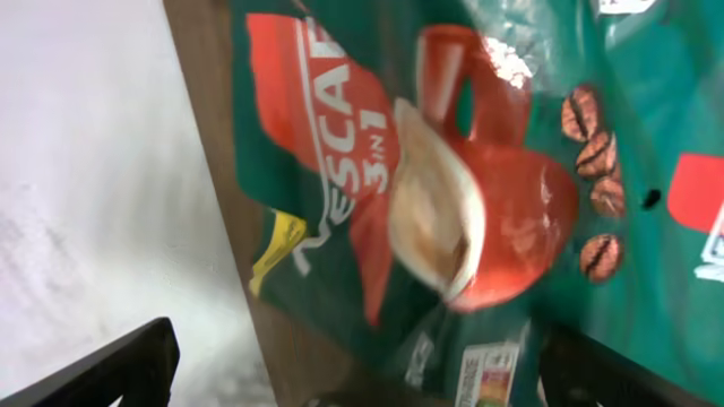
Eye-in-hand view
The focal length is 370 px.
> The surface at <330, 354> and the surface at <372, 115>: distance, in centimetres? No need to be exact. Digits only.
26
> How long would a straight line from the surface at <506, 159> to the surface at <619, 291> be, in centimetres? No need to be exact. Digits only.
5
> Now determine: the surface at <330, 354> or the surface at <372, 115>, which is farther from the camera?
surface at <330, 354>
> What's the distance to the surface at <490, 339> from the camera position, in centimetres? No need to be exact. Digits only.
10
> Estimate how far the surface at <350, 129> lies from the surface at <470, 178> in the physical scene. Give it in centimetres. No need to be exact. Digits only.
7
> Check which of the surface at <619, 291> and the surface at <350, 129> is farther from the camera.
surface at <350, 129>
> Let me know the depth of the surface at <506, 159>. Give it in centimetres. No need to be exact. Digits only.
7
